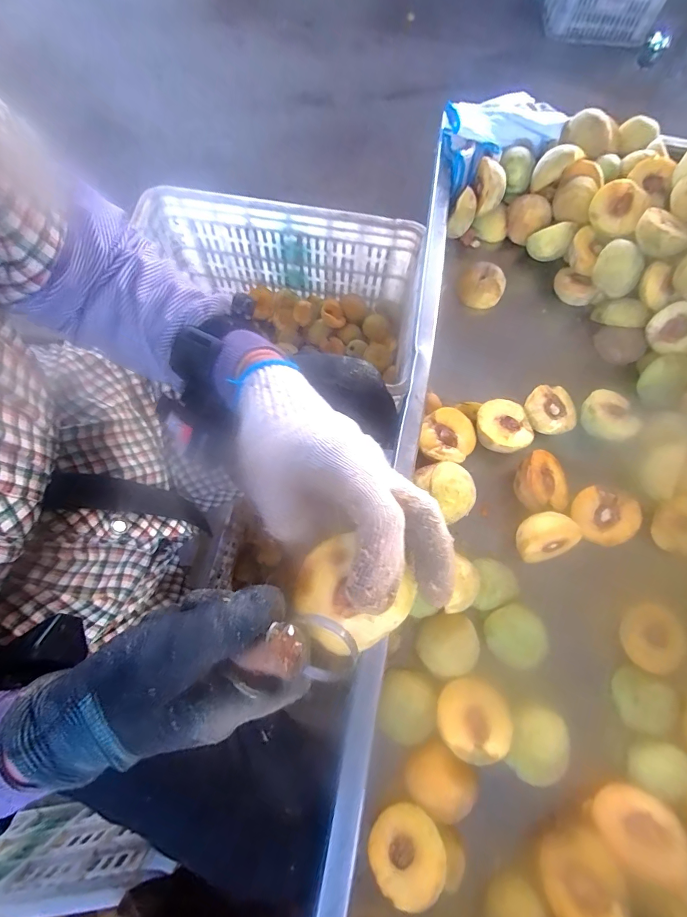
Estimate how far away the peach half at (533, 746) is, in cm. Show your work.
Opposite edges: (537, 704), (537, 787)
True span ≈ 7.2 cm
Apparent span = 787 - 704 = 83 px
Focal length ≈ 400 px
Distance = focal length · true span / apparent span = 400 · 7.2 / 83 = 34.7 cm
